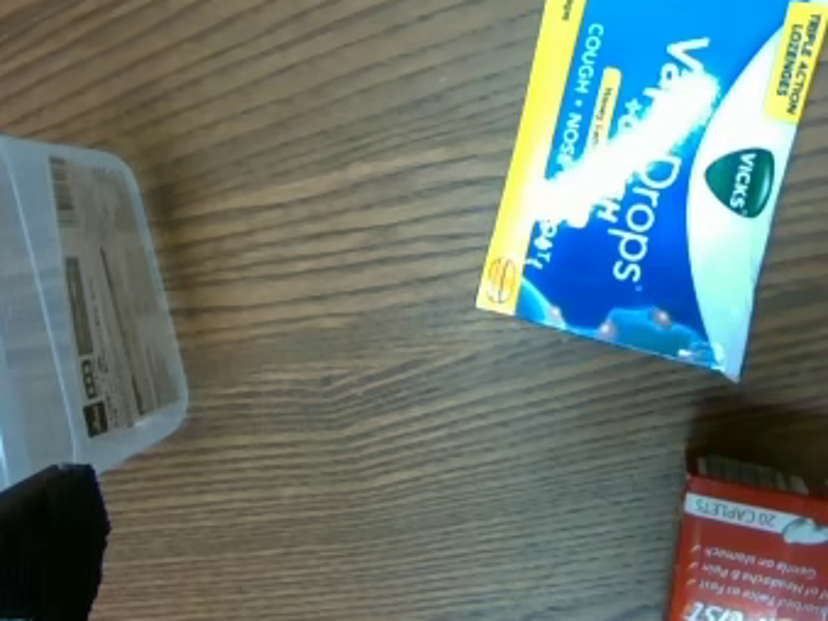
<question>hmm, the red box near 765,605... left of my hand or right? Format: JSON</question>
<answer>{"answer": "right"}</answer>
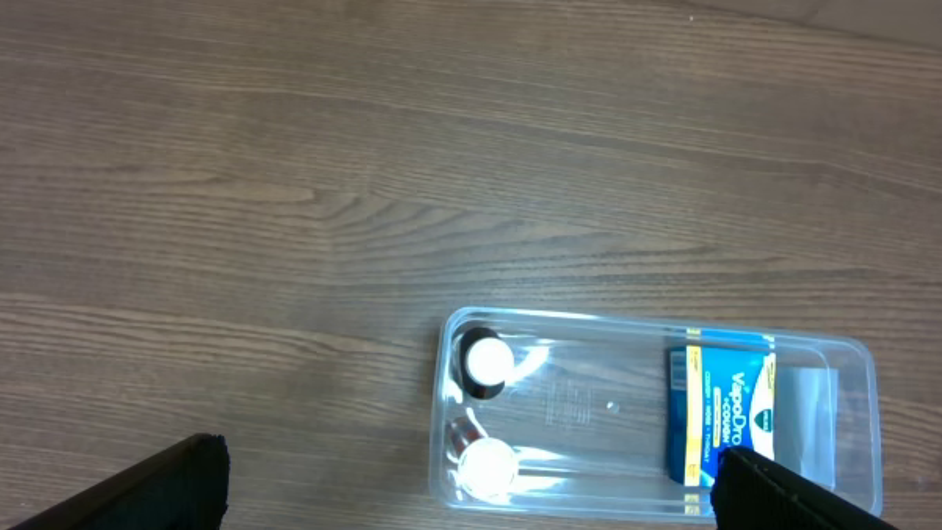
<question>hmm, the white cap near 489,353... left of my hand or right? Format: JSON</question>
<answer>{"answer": "right"}</answer>
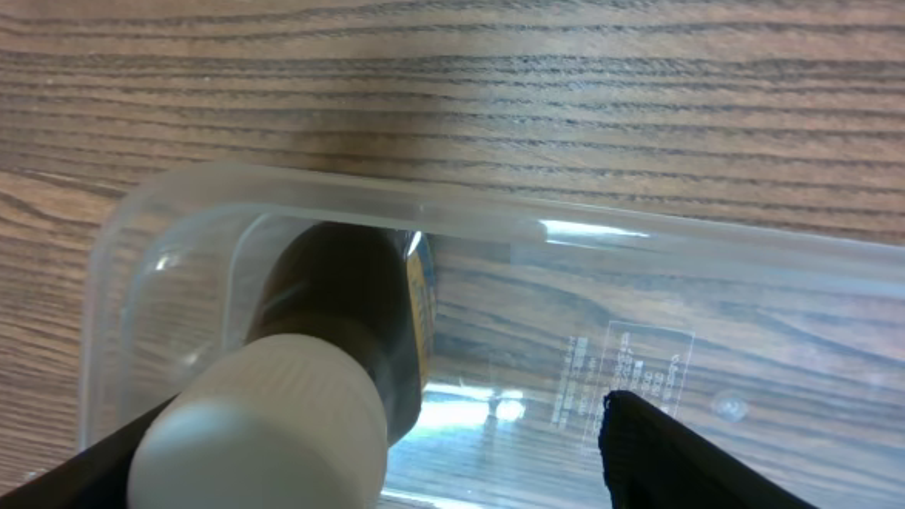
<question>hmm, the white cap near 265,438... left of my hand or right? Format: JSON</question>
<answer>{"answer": "left"}</answer>
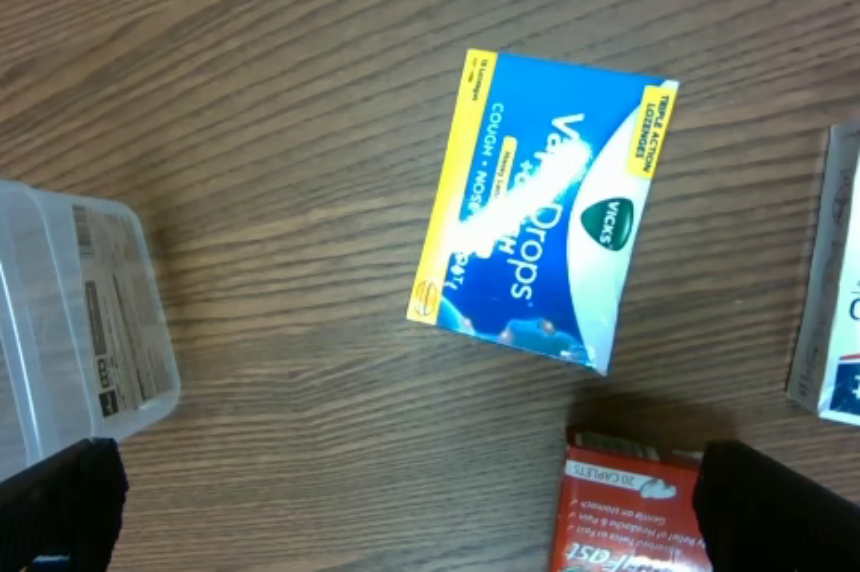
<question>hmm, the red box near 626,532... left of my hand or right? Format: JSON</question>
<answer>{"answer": "right"}</answer>
